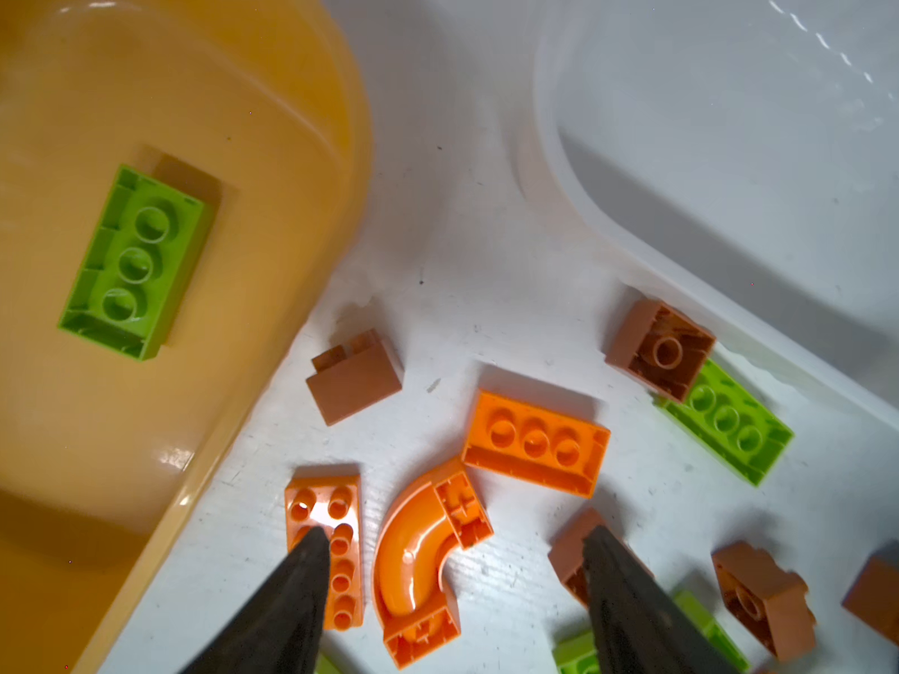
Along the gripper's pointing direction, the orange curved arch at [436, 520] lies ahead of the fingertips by 5.6 cm.
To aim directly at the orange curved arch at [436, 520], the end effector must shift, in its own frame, down.
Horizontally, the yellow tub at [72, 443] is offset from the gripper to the left.
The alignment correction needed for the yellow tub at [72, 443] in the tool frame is 16.0 cm to the left and 2.5 cm down.
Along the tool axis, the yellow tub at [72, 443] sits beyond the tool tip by 6.3 cm.
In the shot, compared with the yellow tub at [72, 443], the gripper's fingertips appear lower.
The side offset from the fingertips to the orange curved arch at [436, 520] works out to 0.7 cm to the left.
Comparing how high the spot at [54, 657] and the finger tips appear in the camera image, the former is lower.
